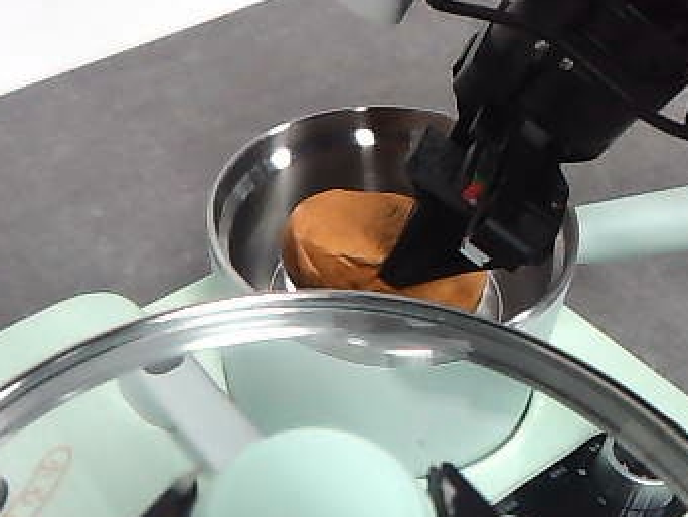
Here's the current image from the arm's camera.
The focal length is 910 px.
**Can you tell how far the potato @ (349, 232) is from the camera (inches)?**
From the lens, the potato @ (349, 232) is about 15.6 inches away.

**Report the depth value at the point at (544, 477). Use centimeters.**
The depth of the point at (544, 477) is 38.7 centimeters.

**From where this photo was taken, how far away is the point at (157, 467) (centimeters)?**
The estimated depth of the point at (157, 467) from the camera is 35.7 centimeters.

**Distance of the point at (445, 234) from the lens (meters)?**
The point at (445, 234) appears at a camera distance of 0.366 meters.

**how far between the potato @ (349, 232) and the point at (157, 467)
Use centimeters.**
The real-world distance between the potato @ (349, 232) and the point at (157, 467) is approximately 12.7 centimeters.

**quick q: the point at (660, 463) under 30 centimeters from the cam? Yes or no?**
Yes.

